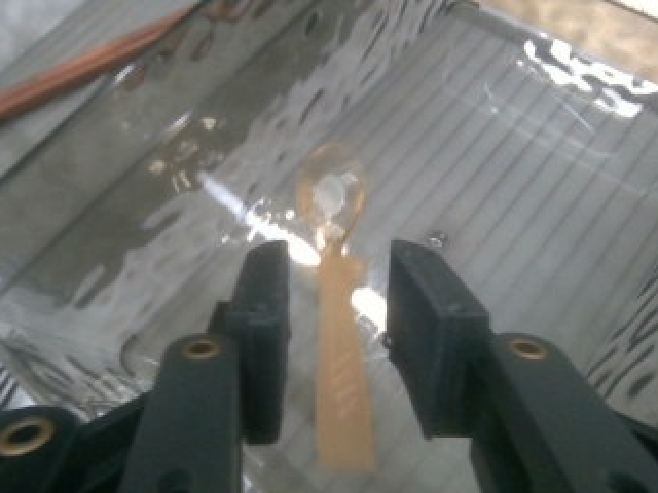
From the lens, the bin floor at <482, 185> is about 20.7 centimeters away.
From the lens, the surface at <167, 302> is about 19.0 centimeters away.
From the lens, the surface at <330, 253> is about 19.1 centimeters away.
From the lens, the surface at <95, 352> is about 16.5 centimeters away.
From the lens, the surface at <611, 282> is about 19.0 centimeters away.
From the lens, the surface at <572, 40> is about 22.9 centimeters away.
